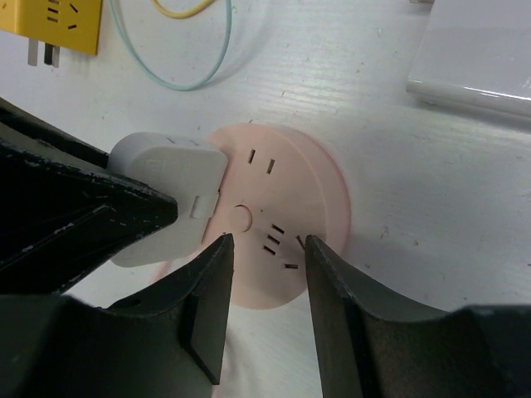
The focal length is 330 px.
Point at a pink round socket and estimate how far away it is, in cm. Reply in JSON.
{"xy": [283, 192], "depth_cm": 15.7}
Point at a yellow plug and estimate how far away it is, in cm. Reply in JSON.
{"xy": [67, 24], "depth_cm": 25.5}
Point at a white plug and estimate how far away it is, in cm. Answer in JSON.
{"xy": [183, 167], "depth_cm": 15.0}
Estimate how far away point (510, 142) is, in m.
0.131
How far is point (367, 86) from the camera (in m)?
0.159
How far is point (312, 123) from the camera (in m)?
0.178
